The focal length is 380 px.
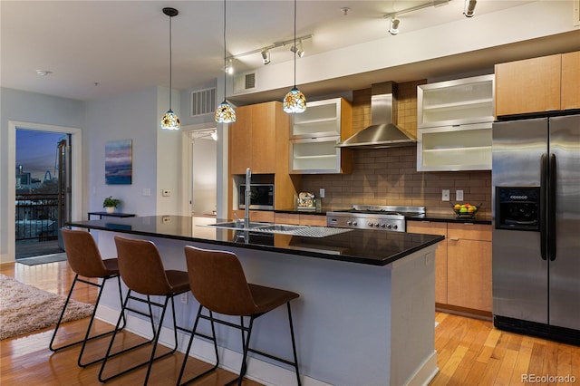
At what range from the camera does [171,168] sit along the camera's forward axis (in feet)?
20.2

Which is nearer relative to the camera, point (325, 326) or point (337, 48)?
point (325, 326)

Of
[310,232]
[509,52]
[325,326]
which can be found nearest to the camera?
[325,326]

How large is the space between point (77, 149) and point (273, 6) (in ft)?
17.5

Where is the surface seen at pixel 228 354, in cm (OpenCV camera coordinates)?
(-42, 110, 258)

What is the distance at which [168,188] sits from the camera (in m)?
6.09

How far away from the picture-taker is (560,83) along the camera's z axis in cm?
308

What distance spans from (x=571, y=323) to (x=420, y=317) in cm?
162

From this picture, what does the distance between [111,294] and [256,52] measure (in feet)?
9.75

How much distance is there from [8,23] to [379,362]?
4.47 metres

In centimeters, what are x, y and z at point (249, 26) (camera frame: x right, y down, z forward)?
(-40, -163, 370)

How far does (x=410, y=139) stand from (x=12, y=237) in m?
6.21

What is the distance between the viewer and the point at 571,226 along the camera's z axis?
9.73 ft

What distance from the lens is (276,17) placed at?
11.5 feet

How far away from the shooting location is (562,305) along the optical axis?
3.01 meters

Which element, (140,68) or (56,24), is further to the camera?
(140,68)

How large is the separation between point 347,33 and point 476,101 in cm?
151

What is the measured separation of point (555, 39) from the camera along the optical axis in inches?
124

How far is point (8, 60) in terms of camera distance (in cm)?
476

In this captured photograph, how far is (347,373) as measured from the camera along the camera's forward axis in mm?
2080

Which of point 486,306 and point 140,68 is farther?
point 140,68

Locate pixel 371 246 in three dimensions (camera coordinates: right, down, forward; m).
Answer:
(0.43, 0.29, 2.02)

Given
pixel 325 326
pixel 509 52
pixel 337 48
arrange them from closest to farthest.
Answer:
pixel 325 326 → pixel 509 52 → pixel 337 48
